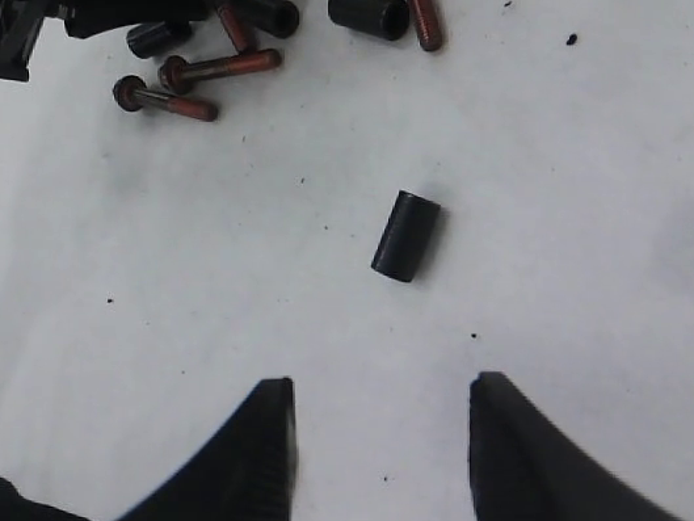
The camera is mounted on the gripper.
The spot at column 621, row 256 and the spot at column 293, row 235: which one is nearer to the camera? The spot at column 621, row 256
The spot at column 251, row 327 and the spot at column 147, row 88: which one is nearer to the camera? The spot at column 251, row 327
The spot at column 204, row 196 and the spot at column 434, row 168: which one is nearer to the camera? The spot at column 434, row 168
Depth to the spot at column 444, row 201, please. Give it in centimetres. 26.1 cm
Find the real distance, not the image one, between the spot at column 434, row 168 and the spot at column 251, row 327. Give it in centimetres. 12.0 cm
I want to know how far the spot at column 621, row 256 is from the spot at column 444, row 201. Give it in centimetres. 7.3 cm
